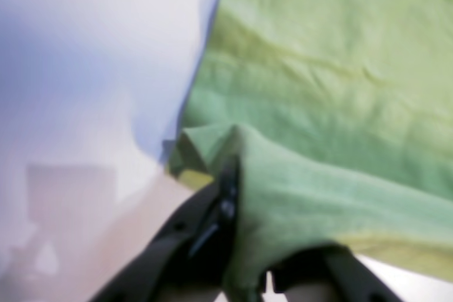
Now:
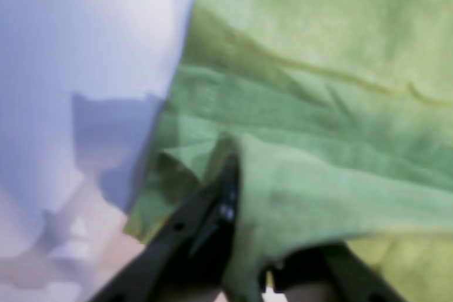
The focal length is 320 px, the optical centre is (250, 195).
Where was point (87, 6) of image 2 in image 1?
out of view
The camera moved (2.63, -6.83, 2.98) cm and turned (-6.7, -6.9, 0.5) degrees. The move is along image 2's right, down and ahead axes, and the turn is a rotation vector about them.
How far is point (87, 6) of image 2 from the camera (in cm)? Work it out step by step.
Same point in image 1: out of view, so can't triangulate
Depth ≈ 13.0 cm
